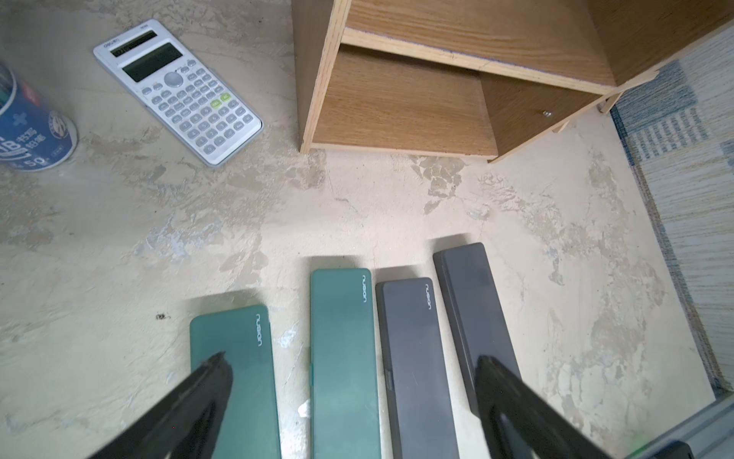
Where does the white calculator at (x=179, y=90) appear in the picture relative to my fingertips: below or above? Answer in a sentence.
The white calculator at (x=179, y=90) appears above the fingertips in the picture.
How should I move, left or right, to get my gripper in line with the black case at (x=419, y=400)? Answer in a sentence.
To bring the tool in line with the black case at (x=419, y=400), nudge it right.
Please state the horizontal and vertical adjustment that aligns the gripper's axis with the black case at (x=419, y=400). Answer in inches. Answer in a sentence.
To center the black case at (x=419, y=400) on the tool axis, the gripper moves 2.7 in right and 7.7 in down.
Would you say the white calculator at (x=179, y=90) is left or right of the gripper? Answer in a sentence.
Relative to the gripper, the white calculator at (x=179, y=90) is on the left.
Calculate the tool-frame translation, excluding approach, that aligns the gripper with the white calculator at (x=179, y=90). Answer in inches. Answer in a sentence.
The in-plane displacement from the gripper axis to the white calculator at (x=179, y=90) amounts to 7.6 in left and 3.3 in up.
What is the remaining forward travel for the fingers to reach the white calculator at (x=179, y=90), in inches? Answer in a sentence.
The remaining forward travel before the fingers are even with the white calculator at (x=179, y=90) is 9.9 in.
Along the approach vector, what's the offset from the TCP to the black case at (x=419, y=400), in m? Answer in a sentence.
The approach-axis offset between the TCP and the black case at (x=419, y=400) is 0.103 m.
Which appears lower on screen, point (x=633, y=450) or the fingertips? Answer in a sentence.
Point (x=633, y=450) is lower in the shot.
